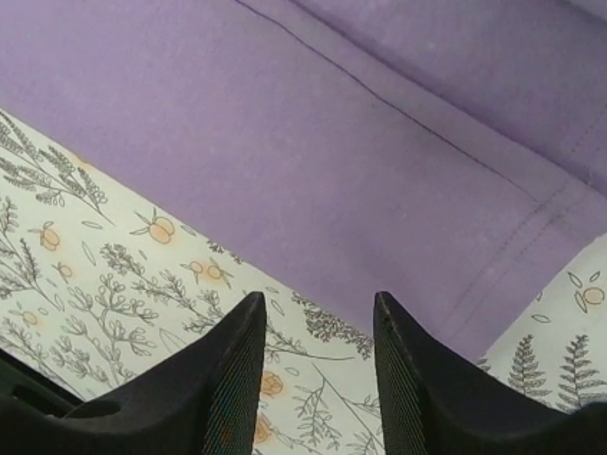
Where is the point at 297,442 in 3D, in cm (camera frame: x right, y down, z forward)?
(-0.3, 11.6, 30.3)

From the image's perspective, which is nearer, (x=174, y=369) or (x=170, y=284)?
(x=174, y=369)

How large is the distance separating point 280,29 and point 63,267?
17.7 cm

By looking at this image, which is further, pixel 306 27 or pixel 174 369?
pixel 306 27

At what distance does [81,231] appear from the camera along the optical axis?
274 mm

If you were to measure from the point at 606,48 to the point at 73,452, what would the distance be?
0.567 ft

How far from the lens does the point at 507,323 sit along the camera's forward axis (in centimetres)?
22.0

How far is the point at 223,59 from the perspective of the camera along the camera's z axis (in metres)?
0.204

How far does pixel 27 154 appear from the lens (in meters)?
0.260

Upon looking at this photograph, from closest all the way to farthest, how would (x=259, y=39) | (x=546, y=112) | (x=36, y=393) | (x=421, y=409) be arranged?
(x=421, y=409) → (x=546, y=112) → (x=259, y=39) → (x=36, y=393)

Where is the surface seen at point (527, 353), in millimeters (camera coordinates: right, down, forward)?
(91, 51, 224)

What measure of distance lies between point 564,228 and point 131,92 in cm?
17.0

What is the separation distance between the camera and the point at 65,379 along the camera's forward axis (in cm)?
34.6

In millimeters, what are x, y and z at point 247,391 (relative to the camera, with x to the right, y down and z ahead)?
(-11, 32, 112)

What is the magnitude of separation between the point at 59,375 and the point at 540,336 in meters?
0.277

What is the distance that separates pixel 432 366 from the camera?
92 millimetres

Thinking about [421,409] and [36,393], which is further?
[36,393]

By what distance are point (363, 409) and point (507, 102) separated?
0.164 m

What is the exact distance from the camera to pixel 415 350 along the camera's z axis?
100 millimetres

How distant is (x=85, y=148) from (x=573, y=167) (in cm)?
19.5

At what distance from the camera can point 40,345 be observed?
33.6 centimetres

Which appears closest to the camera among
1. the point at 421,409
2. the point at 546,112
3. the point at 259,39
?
the point at 421,409

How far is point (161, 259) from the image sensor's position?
266mm
